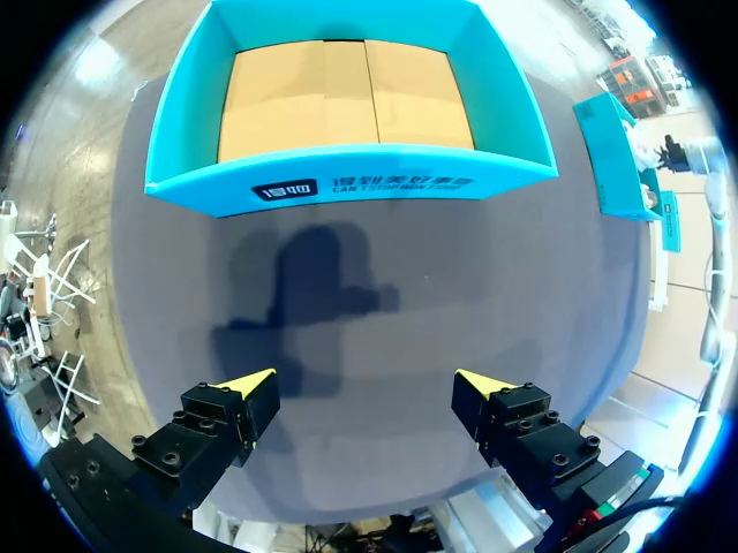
Q: The spot at pixel (443, 372): how much farther than the spot at pixel (290, 121) in centimeters? Reply in plain English.
A: It's 7.3 centimeters farther away.
Q: Estimate the distance from the camera to the spot at pixel (347, 260). Measure in centimeters. Reply in plain English.
A: It's roughly 28.9 centimeters from the lens.
Q: Does the spot at pixel (205, 168) appear closer to the camera than the spot at pixel (472, 360) in this picture? (Y/N)
A: Y.
Q: How far away from the viewer does the spot at pixel (253, 467) sit in centimeters? Reply in plain English.
A: Maybe 30.1 centimeters.
Q: distance camera the spot at pixel (360, 110)
Measure in centimeters. Reply in plain English.
A: The spot at pixel (360, 110) sits about 26.6 centimeters away.
Q: What distance separates the spot at pixel (205, 168) from the spot at pixel (472, 360) in centimeters? Reply in plain English.
A: That's roughly 39.3 centimeters.
Q: Compute the norm of the vector from the spot at pixel (360, 110) to the spot at pixel (443, 372). Measure in centimeters. Reply in plain English.
A: 38.6 centimeters or so.
Q: What's the spatial distance between the spot at pixel (347, 260) and the spot at pixel (253, 467) in centimeters? Reply in plain English.
A: About 39.3 centimeters, straight-line.
